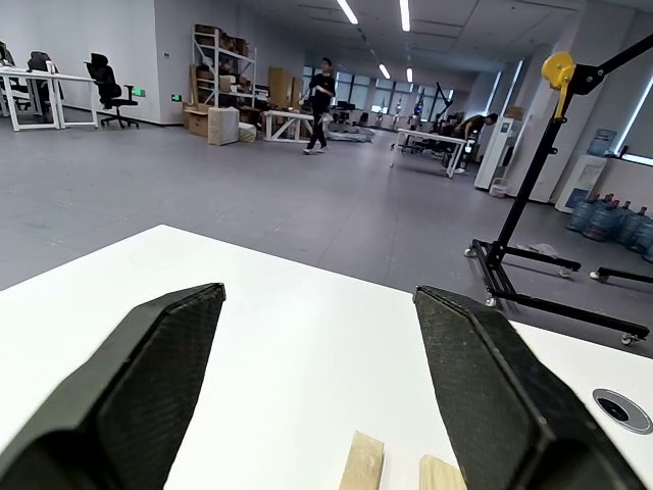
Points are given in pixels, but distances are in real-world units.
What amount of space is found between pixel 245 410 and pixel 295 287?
0.213m

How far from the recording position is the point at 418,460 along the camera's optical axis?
0.846ft

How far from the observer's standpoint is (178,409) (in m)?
0.070

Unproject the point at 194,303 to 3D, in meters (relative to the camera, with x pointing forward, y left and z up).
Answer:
(0.077, 0.033, -0.009)

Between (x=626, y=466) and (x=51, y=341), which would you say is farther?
(x=51, y=341)

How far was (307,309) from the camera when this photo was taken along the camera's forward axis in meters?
0.419

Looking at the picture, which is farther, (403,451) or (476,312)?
(403,451)

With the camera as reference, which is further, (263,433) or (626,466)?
(263,433)

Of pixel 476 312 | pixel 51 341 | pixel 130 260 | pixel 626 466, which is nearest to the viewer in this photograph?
pixel 626 466

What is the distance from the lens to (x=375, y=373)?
0.338 m

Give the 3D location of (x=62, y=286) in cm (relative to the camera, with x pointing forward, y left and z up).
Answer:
(38.8, 33.0, -2.3)

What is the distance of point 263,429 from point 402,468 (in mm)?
118

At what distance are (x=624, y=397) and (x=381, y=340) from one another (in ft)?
0.943

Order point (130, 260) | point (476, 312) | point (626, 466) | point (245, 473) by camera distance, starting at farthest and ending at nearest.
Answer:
point (130, 260)
point (245, 473)
point (476, 312)
point (626, 466)

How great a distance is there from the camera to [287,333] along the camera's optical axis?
1.224 ft

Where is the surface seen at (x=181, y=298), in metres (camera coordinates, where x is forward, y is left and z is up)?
(0.075, 0.035, -0.008)

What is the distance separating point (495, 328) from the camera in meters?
0.067

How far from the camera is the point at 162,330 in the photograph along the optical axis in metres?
0.065

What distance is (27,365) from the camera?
0.282 metres

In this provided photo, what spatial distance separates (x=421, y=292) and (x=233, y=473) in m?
0.220

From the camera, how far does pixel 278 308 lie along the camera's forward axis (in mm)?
412

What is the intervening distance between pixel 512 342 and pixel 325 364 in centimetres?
29.0

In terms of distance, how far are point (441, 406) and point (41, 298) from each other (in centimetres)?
46.1
